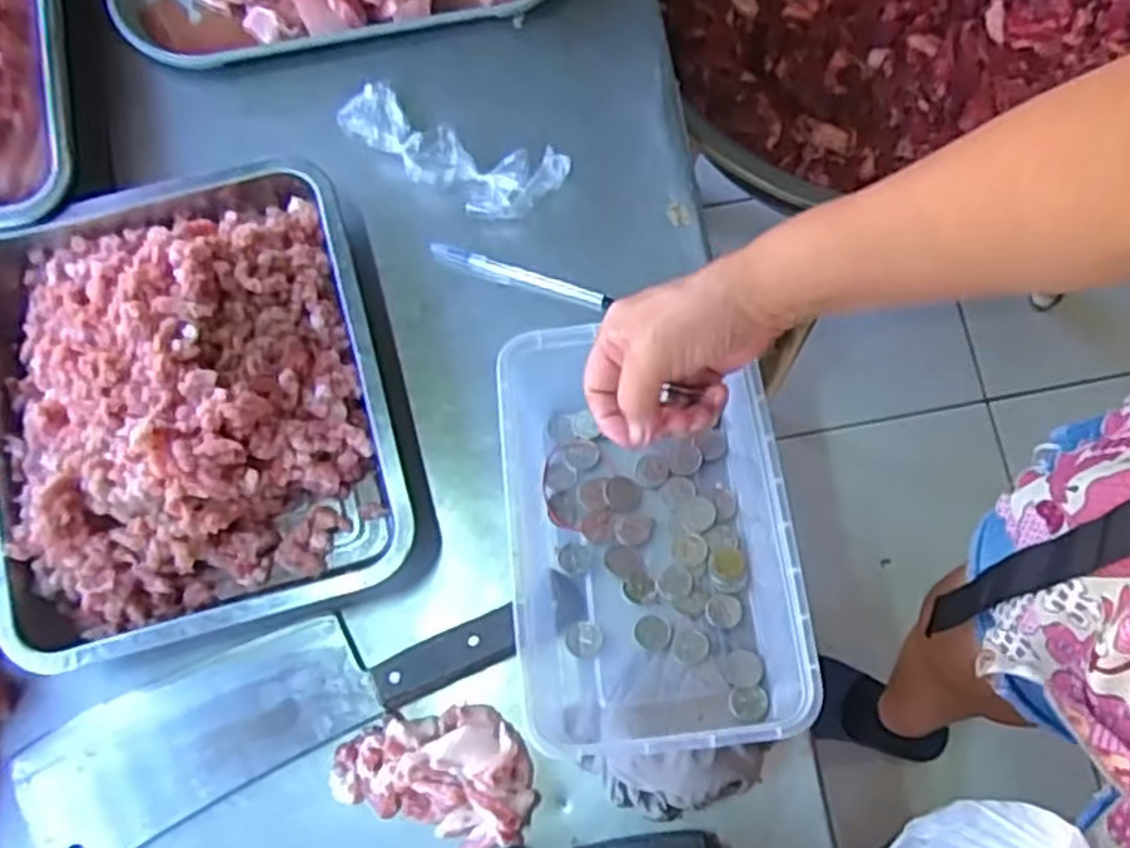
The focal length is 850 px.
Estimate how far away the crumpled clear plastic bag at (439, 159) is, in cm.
60.8
